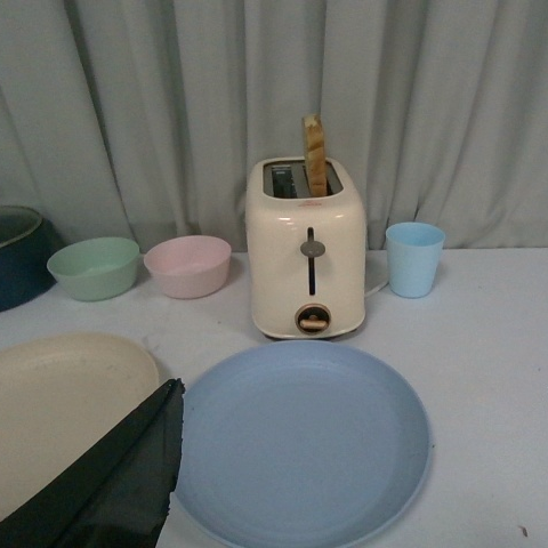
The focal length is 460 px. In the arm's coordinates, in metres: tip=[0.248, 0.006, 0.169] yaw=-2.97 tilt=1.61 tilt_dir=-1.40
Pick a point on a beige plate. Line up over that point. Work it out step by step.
Beige plate: pixel (34, 417)
Going straight down, the gripper lands: below the image
Gap right in the image ≈ -0.273 m
Gap up in the image ≈ 0.237 m
Image right, in the arm's axes = (cos(yaw), sin(yaw)) = (cos(-2.97), sin(-2.97)) = (-0.985, -0.171)
Image up, in the arm's axes = (-sin(yaw), cos(yaw)) = (0.171, -0.985)
Move = gap right × image right + gap up × image up = -0.273 × (-0.985, -0.171) + 0.237 × (0.171, -0.985) = (0.309, -0.187) m
Target = tip + move = (0.248, 0.006) + (0.309, -0.187) = (0.557, -0.181) m
Distance to move = √(0.309² + (-0.187)²) = 0.361 m
Lined up to begin with (within 0.02 m)? 0.361 ≥ 0.02, so no
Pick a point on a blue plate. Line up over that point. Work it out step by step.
Blue plate: pixel (300, 441)
Going straight down, the gripper lands: below the image
Gap right in the image ≈ -0.022 m
Gap up in the image ≈ 0.211 m
Image right, in the arm's axes = (cos(yaw), sin(yaw)) = (cos(-2.97), sin(-2.97)) = (-0.985, -0.171)
Image up, in the arm's axes = (-sin(yaw), cos(yaw)) = (0.171, -0.985)
Move = gap right × image right + gap up × image up = -0.022 × (-0.985, -0.171) + 0.211 × (0.171, -0.985) = (0.058, -0.204) m
Target = tip + move = (0.248, 0.006) + (0.058, -0.204) = (0.306, -0.198) m
Distance to move = √(0.058² + (-0.204)²) = 0.212 m
Lined up to begin with (within 0.02 m)? 0.212 ≥ 0.02, so no
